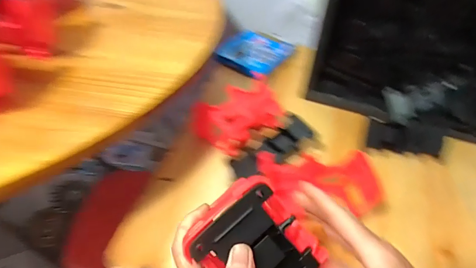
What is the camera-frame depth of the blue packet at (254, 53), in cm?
78.5
